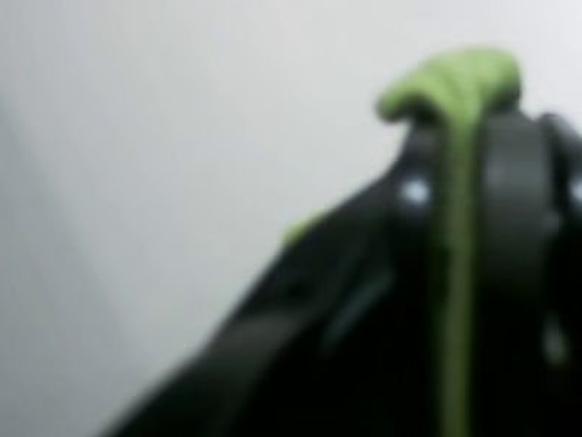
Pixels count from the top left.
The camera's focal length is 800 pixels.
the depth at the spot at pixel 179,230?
I'd estimate 20.6 centimetres.

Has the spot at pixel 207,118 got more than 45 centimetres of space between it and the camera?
nope

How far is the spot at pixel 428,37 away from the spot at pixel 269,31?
It comes to 4.3 centimetres.

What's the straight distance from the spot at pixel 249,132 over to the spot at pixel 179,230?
It's about 2.9 centimetres.

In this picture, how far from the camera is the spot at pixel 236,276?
Close to 19.6 centimetres.

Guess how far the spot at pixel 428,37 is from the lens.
Around 19.2 centimetres.

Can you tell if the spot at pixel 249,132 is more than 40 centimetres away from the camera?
nope

